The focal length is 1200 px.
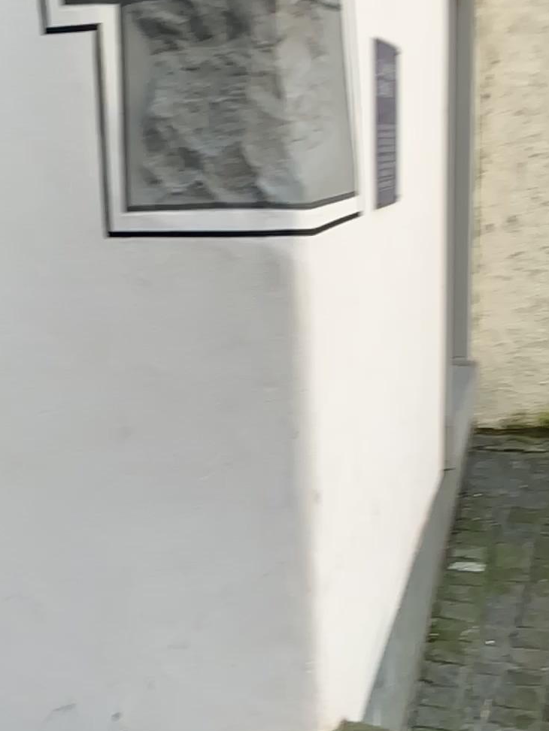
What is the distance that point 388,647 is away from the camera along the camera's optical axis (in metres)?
2.69

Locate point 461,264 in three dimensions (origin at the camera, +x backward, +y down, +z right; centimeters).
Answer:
(-416, -34, 63)

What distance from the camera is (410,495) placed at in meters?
2.42

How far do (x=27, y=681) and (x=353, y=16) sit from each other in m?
1.17

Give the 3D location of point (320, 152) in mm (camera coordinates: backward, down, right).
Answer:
(-1760, -308, 65)

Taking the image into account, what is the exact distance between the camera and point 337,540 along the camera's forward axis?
5.85 ft

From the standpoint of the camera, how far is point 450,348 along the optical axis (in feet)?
12.9

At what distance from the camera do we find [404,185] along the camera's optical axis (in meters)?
2.34

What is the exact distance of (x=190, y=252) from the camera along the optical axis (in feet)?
5.39

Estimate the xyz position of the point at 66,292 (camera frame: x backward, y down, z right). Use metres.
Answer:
(-1.72, -0.10, -0.30)

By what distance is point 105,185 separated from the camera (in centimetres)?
166

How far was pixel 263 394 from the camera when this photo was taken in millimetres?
1649

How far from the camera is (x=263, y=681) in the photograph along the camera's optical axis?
171cm
